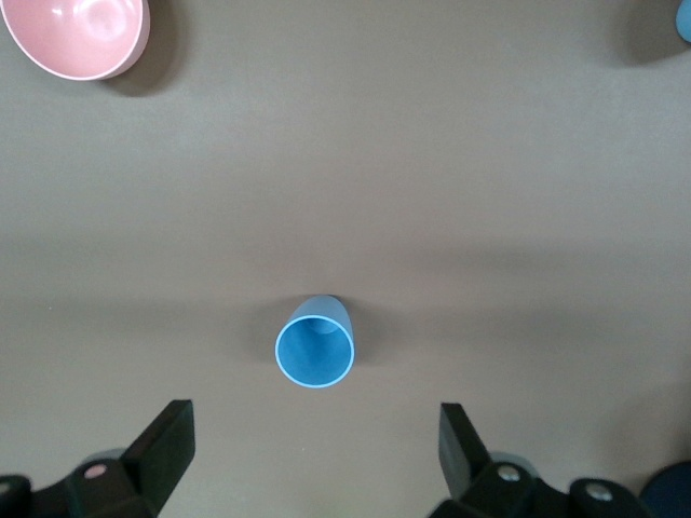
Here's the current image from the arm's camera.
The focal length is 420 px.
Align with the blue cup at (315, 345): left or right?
left

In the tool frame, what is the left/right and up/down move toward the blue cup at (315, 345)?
24 mm left; 77 mm down

